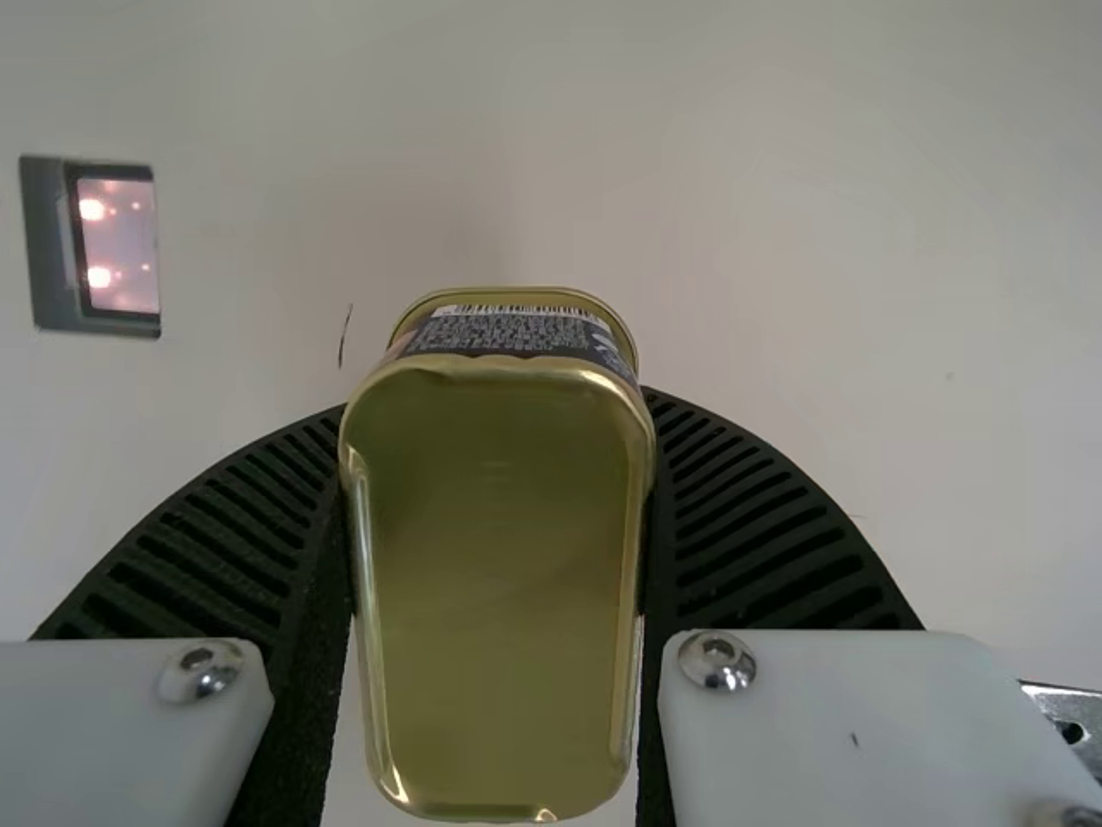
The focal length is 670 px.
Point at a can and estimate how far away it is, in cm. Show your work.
Location: (500, 431)
Edge pixels: (353, 554), (637, 554)
Size in pixels = 637 - 353 = 284 px
Physical size ≈ 4.5 cm
Depth = focal length × physical size / size in pixels = 670 × 4.5 / 284 = 10.6 cm
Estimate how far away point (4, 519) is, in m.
0.26
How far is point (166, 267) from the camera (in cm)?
23.3
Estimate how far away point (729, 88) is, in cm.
20.0
